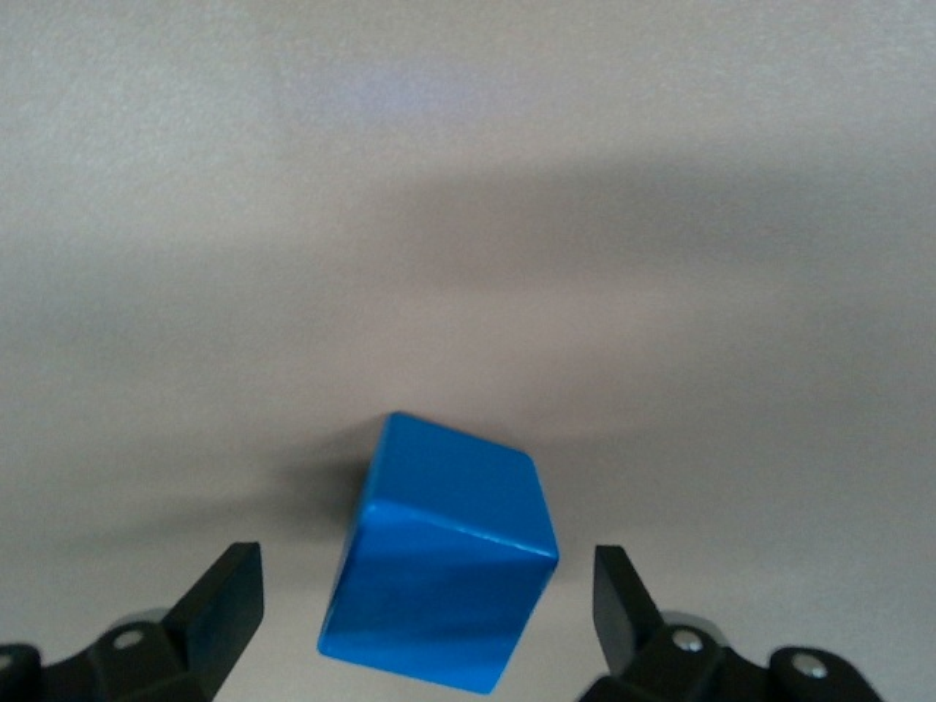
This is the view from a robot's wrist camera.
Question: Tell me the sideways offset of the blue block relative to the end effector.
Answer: Right 5 mm.

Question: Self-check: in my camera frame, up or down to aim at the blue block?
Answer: Up.

